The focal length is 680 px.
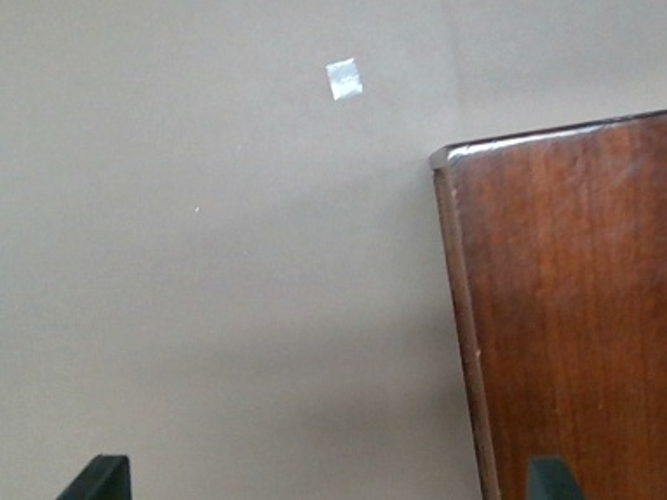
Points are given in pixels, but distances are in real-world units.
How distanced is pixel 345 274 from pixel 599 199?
0.873 feet

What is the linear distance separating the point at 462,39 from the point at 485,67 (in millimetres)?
30

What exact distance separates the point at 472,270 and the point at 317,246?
235mm

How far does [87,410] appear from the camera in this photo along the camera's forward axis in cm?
60.8

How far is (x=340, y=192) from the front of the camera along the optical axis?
0.57 m

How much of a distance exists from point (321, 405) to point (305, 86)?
0.893 feet

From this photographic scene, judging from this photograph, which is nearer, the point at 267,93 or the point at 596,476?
the point at 596,476

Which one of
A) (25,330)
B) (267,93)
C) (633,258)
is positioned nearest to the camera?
(633,258)

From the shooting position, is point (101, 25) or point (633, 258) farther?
point (101, 25)

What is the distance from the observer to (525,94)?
0.55m

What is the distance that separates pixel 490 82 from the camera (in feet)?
1.80

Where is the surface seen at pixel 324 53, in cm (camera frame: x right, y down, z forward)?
(-0.7, -16.4, 55.8)

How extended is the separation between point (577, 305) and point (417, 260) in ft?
0.73

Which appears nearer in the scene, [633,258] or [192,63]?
[633,258]

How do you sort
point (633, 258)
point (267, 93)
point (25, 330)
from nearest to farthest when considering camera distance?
1. point (633, 258)
2. point (267, 93)
3. point (25, 330)

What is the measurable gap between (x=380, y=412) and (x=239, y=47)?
33.1 cm

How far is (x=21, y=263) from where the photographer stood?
1.967ft

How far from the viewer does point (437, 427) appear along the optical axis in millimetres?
582

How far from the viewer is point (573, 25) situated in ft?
1.76

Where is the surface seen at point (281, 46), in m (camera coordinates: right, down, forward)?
(-0.043, -0.170, 0.560)

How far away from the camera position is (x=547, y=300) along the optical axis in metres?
0.36

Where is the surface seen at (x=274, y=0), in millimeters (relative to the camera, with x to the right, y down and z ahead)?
(-49, -207, 557)

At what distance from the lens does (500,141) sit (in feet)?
1.15
